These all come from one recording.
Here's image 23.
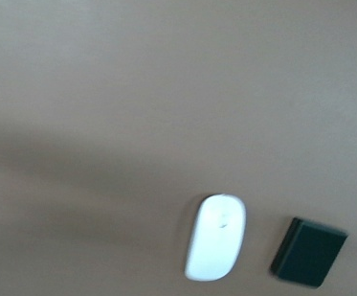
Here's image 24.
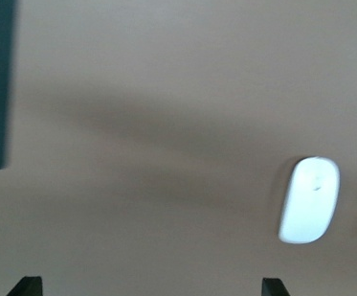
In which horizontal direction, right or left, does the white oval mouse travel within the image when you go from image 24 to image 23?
left
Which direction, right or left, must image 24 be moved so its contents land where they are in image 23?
left
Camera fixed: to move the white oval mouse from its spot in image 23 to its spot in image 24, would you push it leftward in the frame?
no
